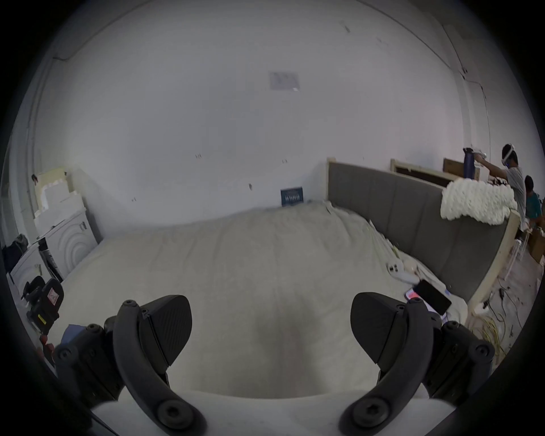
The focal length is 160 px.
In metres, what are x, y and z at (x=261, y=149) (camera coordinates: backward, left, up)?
(-1.089, 0.081, 0.494)

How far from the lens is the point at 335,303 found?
41.1 cm

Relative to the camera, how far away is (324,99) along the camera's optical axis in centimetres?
100.9

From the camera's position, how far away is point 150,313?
5.3 cm

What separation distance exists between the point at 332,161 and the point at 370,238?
692 mm

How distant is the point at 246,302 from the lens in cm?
45.4

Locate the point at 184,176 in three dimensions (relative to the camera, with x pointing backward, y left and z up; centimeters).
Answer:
(-104.1, 64.4, 30.8)

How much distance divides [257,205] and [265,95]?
835mm

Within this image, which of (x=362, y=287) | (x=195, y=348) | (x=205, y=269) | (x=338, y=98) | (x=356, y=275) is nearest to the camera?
(x=195, y=348)

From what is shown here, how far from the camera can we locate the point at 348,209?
0.921 m

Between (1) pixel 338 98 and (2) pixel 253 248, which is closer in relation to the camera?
(2) pixel 253 248

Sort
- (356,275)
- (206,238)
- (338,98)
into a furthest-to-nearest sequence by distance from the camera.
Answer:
(338,98), (206,238), (356,275)

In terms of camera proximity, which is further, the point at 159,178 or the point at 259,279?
the point at 159,178

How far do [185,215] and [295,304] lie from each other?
3.514 ft

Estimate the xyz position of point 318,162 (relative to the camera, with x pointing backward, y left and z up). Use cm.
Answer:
(-120.2, -36.0, 44.4)

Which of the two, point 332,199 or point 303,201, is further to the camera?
point 303,201

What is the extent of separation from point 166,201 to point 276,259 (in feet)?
3.265

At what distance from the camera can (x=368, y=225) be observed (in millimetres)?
722

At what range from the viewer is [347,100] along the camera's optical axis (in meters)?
1.031

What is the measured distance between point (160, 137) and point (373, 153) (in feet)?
5.916

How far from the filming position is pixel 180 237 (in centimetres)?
88.5

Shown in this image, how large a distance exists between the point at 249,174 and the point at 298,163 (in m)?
0.378

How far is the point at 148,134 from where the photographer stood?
850 mm
